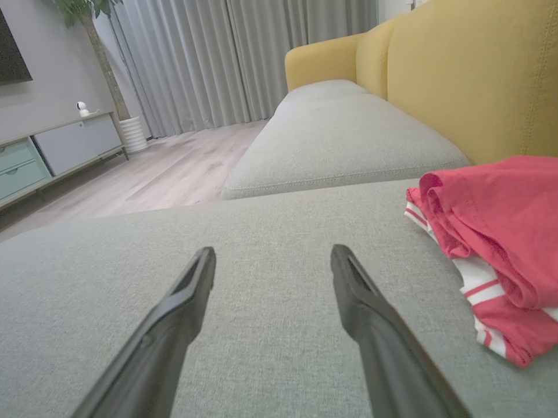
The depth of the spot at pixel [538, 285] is 0.166 meters.
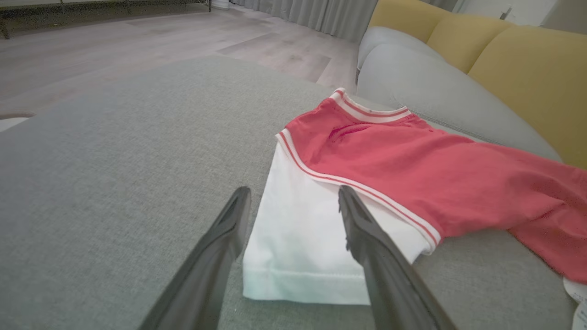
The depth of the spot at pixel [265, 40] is 2.086 meters.
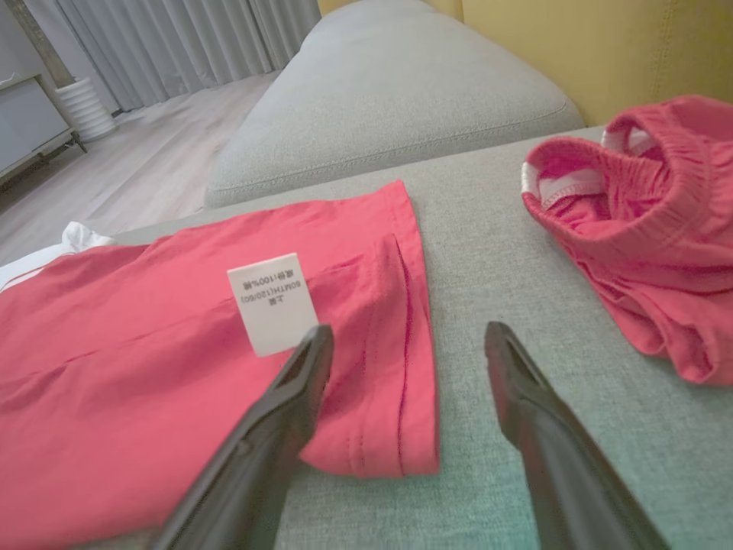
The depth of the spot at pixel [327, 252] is 0.237 meters.
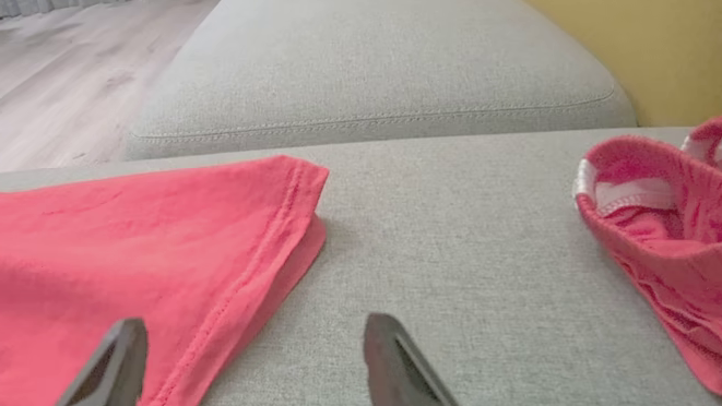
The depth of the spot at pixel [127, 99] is 1.767 meters.
